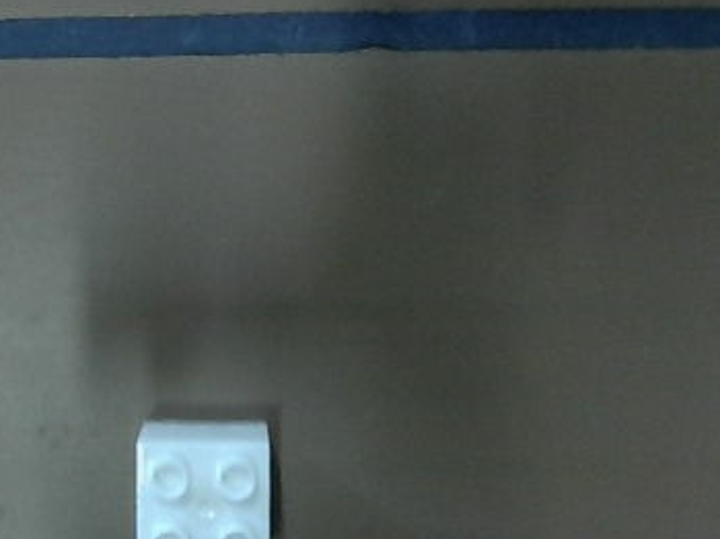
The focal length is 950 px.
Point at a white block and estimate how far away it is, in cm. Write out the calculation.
Location: (204, 472)
Endpoints: (136, 497), (270, 497)
Size in the image = 270 - 136 = 134 px
Physical size ≈ 3.1 cm
Depth = focal length · physical size / size in the image = 950 · 3.1 / 134 = 22.0 cm
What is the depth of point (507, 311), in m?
0.225
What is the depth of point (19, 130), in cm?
22.4
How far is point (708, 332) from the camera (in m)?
0.224
